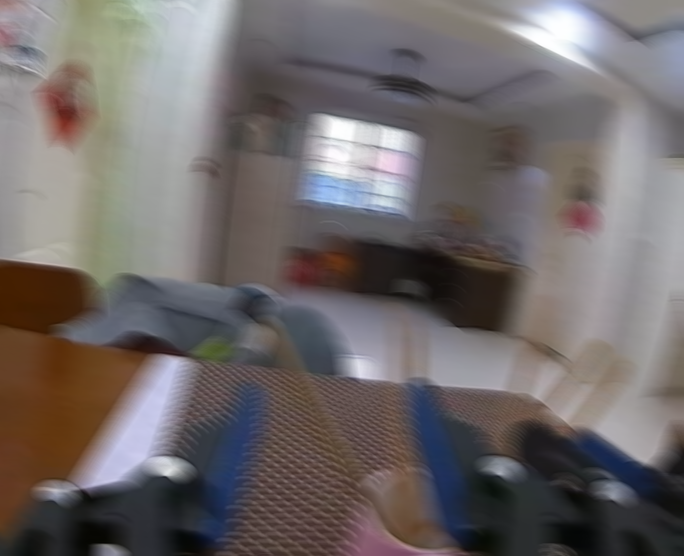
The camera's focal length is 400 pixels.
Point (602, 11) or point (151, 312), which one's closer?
point (151, 312)

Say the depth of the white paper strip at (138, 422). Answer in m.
0.38

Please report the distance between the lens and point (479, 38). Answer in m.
2.25

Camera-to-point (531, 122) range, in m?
3.68

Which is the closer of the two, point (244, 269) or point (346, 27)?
point (346, 27)

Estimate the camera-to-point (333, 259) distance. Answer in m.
4.67

